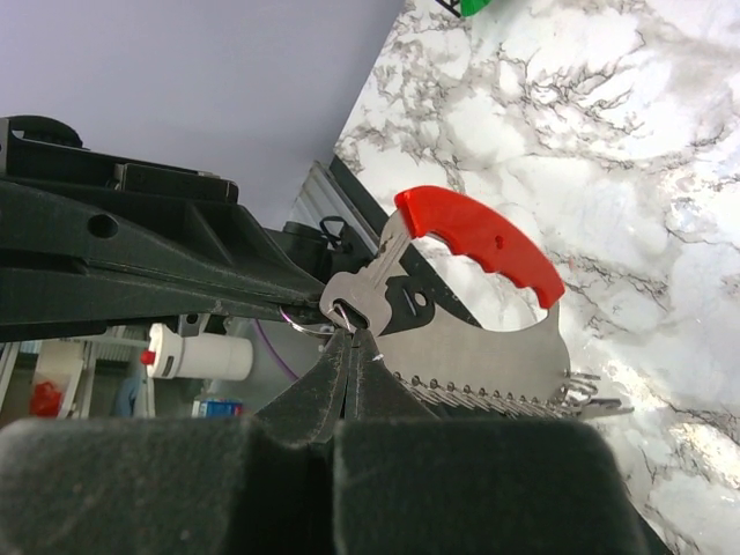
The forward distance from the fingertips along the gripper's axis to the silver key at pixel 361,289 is 0.027 meters.
